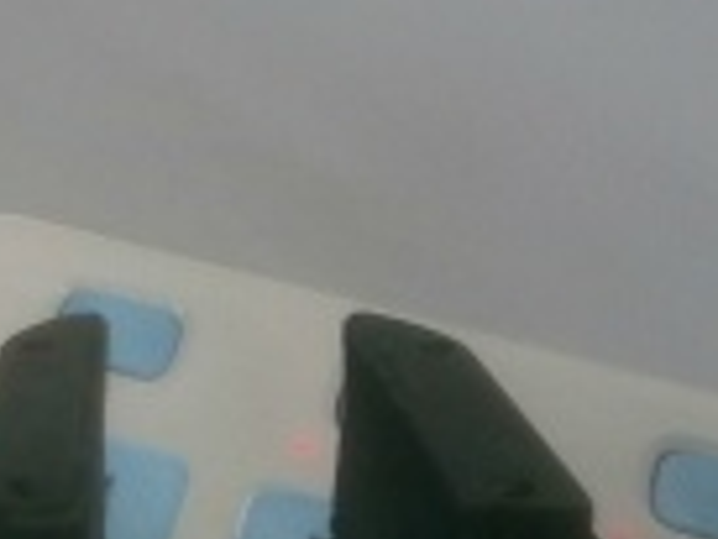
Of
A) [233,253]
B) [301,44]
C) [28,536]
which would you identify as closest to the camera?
[28,536]

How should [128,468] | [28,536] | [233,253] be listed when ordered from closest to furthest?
1. [28,536]
2. [128,468]
3. [233,253]

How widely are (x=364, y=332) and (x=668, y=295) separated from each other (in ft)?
0.410

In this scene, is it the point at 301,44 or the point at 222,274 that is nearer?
the point at 222,274

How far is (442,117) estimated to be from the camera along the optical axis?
0.227m

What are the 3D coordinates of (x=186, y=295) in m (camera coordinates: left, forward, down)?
(0.025, 0.166, 0.004)

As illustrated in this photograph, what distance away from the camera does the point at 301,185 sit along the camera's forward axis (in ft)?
0.705

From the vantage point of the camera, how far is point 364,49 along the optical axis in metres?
0.234

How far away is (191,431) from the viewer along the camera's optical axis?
0.508 ft

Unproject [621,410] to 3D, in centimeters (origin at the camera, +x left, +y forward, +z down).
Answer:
(-3.5, 16.5, 2.0)

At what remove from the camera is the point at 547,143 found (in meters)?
0.226

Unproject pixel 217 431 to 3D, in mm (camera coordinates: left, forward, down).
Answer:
(19, 155, 22)

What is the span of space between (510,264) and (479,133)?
0.029 meters

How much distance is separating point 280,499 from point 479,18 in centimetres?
12.5

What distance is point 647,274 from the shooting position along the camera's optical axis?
0.703 feet

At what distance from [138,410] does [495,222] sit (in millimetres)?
86

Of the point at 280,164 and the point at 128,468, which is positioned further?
the point at 280,164

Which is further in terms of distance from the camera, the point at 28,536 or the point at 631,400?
the point at 631,400

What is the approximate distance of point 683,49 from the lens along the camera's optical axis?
9.53 inches

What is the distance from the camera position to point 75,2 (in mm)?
232

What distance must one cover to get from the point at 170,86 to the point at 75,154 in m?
0.024

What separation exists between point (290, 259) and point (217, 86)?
4.1 cm

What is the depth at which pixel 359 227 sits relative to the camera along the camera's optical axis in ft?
0.696
